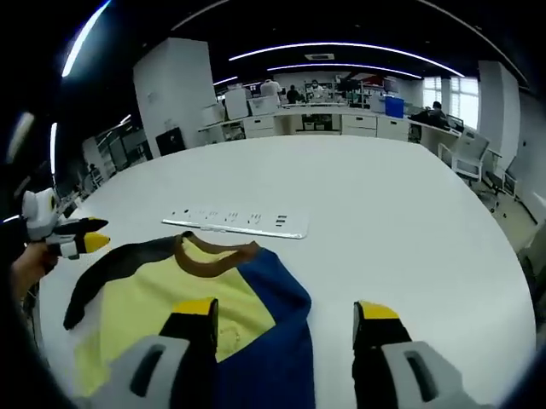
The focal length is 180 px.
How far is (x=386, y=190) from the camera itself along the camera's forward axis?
0.31m

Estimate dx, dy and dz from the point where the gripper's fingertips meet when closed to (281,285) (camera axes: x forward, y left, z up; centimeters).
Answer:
(4.5, 1.1, -1.2)

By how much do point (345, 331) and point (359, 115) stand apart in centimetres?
201.5

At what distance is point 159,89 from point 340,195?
9.739 ft

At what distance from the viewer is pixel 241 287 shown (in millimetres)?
180

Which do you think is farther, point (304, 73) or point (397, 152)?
point (304, 73)

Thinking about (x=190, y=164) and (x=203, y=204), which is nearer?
(x=203, y=204)

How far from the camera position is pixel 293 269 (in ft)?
0.67

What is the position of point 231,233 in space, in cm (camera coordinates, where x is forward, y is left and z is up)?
(26.8, 7.7, -2.2)

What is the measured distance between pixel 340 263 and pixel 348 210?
0.11 meters

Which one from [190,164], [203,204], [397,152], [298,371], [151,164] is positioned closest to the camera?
[298,371]

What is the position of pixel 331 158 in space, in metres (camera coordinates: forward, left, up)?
(0.466, -0.137, 0.167)

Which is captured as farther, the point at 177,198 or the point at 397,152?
the point at 397,152

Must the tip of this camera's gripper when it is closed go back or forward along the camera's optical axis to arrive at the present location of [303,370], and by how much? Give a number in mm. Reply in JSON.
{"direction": "back", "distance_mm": 19}

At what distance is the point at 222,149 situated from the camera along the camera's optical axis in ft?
2.35

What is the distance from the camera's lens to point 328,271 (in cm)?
19.4

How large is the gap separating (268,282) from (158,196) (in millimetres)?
453

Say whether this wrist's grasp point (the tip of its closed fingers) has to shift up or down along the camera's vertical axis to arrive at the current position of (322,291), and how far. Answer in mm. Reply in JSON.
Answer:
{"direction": "down", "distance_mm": 21}

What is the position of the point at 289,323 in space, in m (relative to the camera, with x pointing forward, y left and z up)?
(0.141, -0.007, -0.093)

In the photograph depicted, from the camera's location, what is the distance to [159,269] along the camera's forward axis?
20.9cm

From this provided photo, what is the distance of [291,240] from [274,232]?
0.099ft

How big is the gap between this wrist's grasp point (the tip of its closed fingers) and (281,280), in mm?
52

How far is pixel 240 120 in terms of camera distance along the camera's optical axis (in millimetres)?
1883

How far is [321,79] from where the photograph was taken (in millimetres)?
4286

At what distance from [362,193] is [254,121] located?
1.95m

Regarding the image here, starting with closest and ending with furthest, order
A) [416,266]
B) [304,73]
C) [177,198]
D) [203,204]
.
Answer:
[416,266] → [203,204] → [177,198] → [304,73]

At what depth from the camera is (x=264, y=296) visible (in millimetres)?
170
